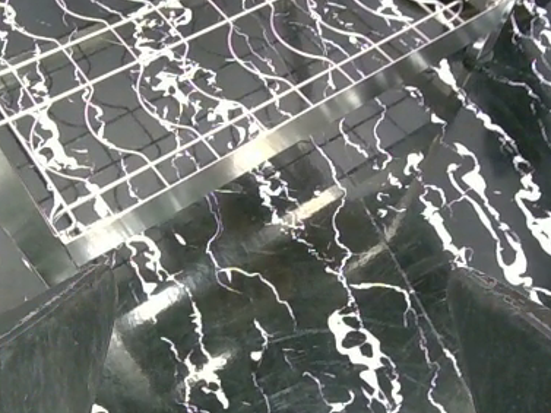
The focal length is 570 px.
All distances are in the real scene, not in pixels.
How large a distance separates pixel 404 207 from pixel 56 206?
0.804ft

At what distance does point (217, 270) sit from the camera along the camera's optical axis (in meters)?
0.380

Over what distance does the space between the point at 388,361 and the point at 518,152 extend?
0.672ft

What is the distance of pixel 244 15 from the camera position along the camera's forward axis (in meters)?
0.503

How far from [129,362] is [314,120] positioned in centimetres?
18.9

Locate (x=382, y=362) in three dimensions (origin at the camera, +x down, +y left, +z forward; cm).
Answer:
(9.8, -6.7, 35.4)

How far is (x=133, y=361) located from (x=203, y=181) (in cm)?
11.8

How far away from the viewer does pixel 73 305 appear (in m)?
0.123

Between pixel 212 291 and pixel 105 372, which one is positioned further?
pixel 212 291

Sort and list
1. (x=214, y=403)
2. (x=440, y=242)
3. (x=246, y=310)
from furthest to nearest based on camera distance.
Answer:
(x=440, y=242)
(x=246, y=310)
(x=214, y=403)

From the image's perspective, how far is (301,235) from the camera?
1.300 ft

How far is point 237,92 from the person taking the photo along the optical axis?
1.504 ft

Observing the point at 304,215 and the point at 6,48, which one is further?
the point at 6,48

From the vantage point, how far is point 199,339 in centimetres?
35.6

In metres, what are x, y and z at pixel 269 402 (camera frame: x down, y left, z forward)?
(0.117, 0.003, 0.338)

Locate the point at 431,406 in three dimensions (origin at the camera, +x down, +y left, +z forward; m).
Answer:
(0.122, -0.095, 0.342)

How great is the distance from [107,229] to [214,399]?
0.388ft

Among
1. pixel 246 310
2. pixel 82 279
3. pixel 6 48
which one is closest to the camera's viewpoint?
pixel 82 279

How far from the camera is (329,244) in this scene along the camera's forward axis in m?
0.394

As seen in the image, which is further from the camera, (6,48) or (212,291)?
(6,48)

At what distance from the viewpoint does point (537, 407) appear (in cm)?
10.0

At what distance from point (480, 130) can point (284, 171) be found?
0.538 feet

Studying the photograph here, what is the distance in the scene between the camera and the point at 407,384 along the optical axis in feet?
1.141
